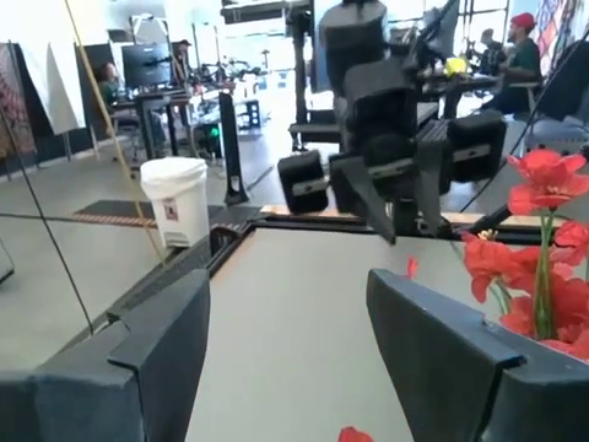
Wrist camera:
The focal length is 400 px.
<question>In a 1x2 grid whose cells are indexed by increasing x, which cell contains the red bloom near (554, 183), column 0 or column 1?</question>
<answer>column 1</answer>
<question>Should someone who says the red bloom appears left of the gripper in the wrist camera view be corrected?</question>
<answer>yes</answer>
